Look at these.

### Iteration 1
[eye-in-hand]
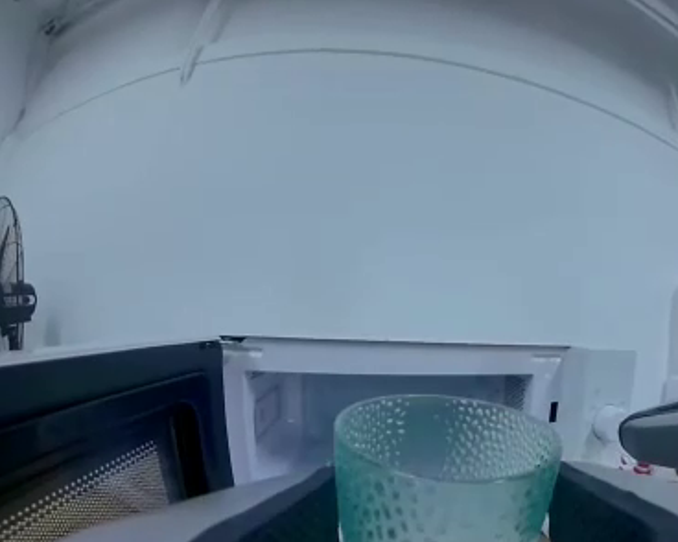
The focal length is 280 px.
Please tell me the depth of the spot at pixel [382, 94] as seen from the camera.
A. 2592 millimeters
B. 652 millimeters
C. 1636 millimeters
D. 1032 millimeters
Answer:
D.
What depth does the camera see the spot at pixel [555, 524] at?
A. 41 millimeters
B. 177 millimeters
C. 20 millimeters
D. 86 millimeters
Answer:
A.
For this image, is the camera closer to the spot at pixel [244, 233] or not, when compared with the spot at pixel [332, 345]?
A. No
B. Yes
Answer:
A.
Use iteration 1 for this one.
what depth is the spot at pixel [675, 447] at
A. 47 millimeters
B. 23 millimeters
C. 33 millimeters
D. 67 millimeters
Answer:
A.

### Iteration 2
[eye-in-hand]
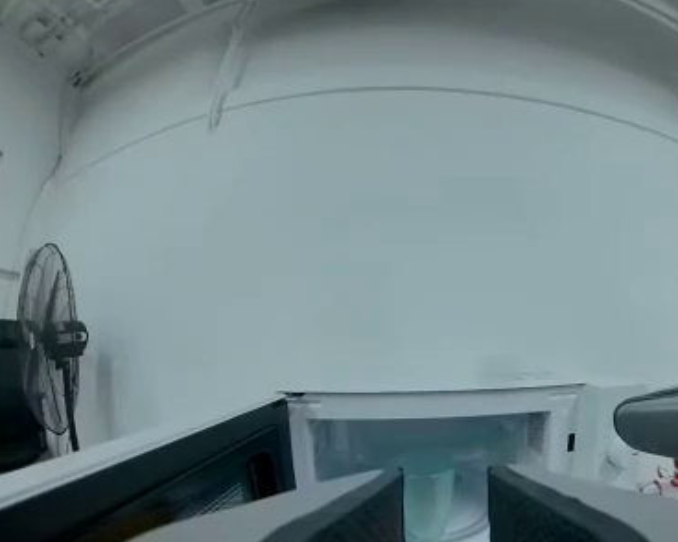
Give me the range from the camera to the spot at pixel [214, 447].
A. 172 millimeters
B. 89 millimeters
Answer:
A.
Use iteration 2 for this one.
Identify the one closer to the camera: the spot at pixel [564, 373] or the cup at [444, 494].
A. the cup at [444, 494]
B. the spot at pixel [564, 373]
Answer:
A.
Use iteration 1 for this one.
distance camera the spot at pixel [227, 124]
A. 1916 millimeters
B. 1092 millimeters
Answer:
B.
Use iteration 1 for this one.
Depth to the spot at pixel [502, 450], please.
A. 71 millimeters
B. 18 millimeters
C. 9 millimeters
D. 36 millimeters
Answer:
A.
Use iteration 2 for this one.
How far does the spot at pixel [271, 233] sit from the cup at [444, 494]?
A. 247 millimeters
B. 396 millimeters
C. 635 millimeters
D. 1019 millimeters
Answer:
D.
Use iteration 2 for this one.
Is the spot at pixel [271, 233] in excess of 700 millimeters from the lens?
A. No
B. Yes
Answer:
B.
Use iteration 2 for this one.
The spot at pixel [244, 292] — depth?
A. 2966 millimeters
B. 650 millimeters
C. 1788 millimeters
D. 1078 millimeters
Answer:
D.
